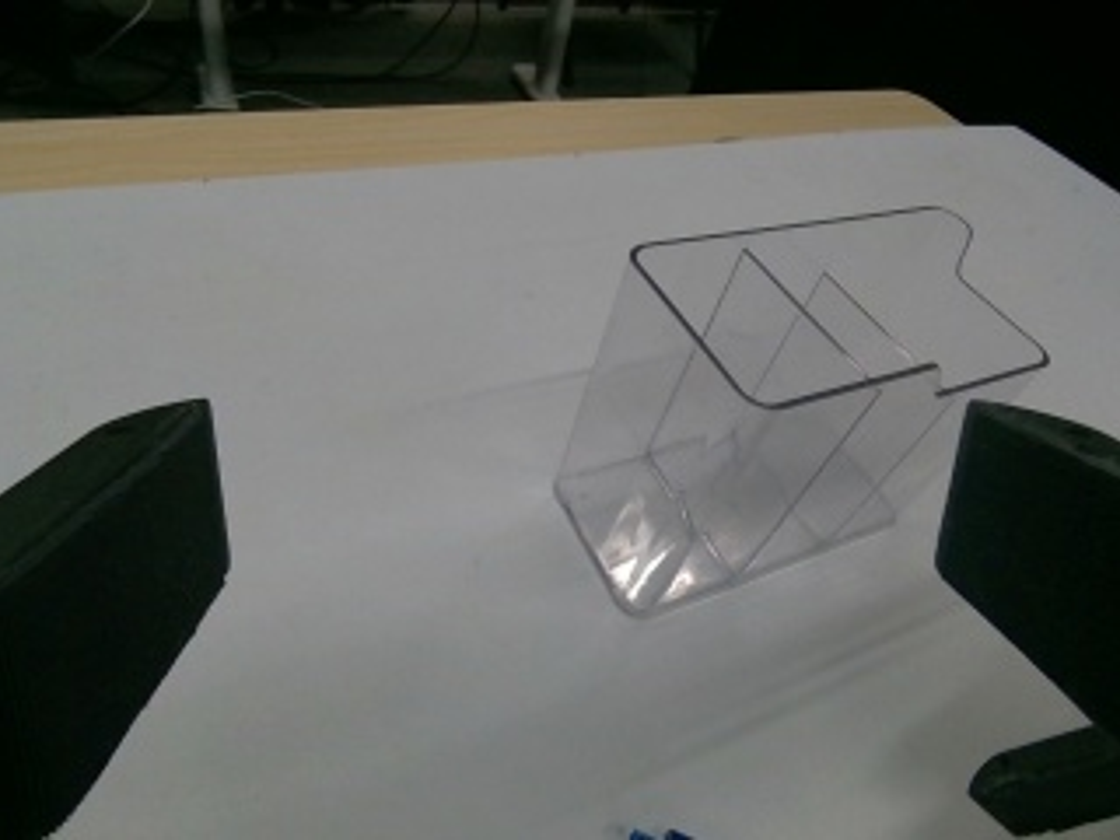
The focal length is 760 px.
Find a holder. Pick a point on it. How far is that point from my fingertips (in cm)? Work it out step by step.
Where the fingertips would meet: pixel (600, 434), depth ≈ 11.2 cm
Holder: pixel (771, 421), depth ≈ 17.3 cm
Ahead = object depth - fingertip depth = 17.3 - 11.2 = 6.1 cm
Right of the fingertips ≈ 4.4 cm
Down from the fingertips ≈ -0.2 cm
Total distance = sqrt(ahead^2 + right^2 + down^2) = sqrt(6.1^2 + 4.4^2 + (-0.2)^2) = 7.5 cm
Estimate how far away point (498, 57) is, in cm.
200.6
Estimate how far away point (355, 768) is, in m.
0.199
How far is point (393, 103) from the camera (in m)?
1.756
